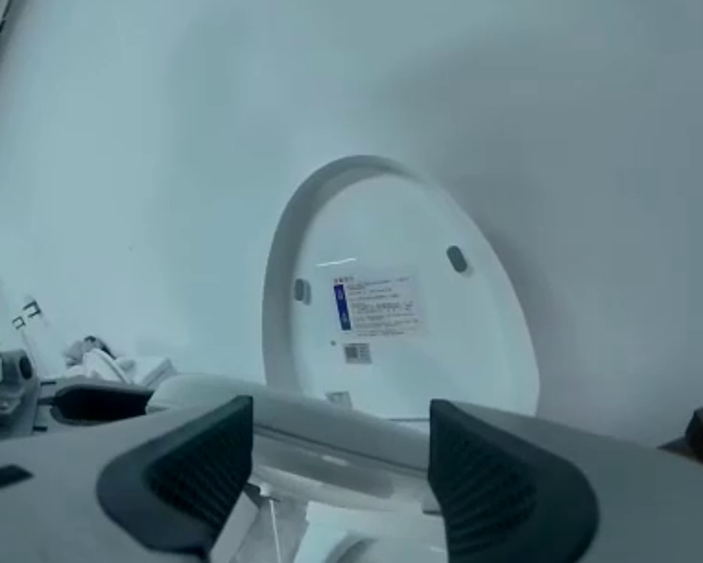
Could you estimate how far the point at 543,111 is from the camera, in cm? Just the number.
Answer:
32.9
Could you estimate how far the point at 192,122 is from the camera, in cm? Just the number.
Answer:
48.2
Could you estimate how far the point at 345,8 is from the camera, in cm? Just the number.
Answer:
33.1
